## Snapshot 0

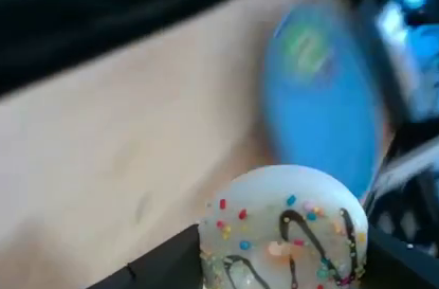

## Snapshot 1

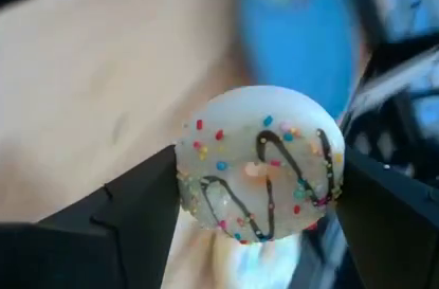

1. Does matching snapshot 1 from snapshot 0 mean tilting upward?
No
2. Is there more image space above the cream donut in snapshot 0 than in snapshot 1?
Yes
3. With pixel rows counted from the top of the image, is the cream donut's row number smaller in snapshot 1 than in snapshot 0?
Yes
